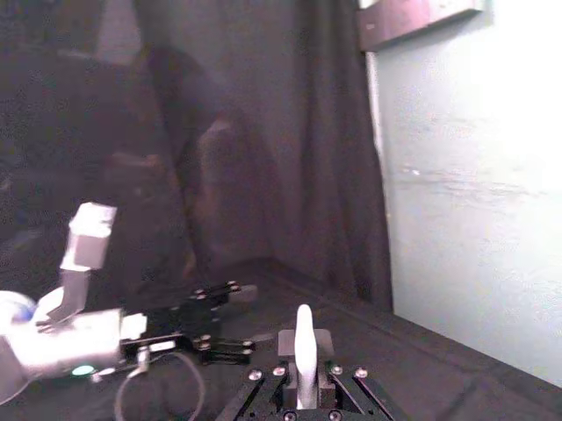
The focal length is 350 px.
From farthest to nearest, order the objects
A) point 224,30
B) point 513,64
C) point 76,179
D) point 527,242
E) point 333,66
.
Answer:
point 333,66
point 224,30
point 76,179
point 527,242
point 513,64

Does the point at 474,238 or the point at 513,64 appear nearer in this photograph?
the point at 513,64

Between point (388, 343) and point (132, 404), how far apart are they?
348 mm

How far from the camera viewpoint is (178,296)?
74.6cm

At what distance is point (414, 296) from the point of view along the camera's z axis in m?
0.902

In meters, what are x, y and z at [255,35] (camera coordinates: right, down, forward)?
(-0.058, -0.402, 0.786)

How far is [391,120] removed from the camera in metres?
0.846

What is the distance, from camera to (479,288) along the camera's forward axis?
749mm

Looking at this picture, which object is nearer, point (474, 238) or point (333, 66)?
point (474, 238)

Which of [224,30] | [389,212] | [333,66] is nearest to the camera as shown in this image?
[224,30]

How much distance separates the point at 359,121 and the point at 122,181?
56.9cm

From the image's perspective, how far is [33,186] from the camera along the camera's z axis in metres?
0.681

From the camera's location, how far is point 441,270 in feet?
2.687

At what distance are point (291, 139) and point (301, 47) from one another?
215mm

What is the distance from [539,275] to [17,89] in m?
1.043

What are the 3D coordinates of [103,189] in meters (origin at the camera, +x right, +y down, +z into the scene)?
(-0.377, -0.047, 0.731)

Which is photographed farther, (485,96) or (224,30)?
(224,30)

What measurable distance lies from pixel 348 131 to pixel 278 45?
0.262m

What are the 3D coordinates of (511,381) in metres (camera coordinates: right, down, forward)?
(0.259, 0.191, 0.385)

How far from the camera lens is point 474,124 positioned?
680 millimetres

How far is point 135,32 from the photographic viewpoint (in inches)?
27.42

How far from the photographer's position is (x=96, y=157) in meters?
0.714

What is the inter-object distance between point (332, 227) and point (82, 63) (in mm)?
674
